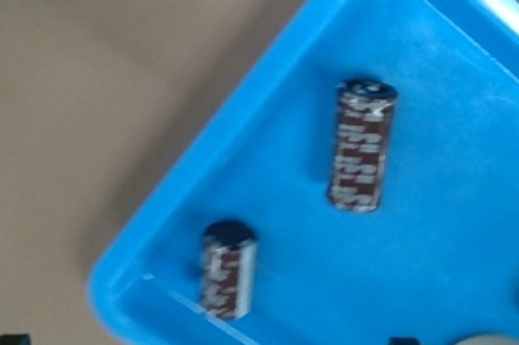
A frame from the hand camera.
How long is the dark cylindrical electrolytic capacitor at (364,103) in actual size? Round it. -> 6 centimetres
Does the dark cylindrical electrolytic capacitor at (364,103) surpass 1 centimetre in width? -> yes
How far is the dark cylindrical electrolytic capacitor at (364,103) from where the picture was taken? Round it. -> 28 centimetres
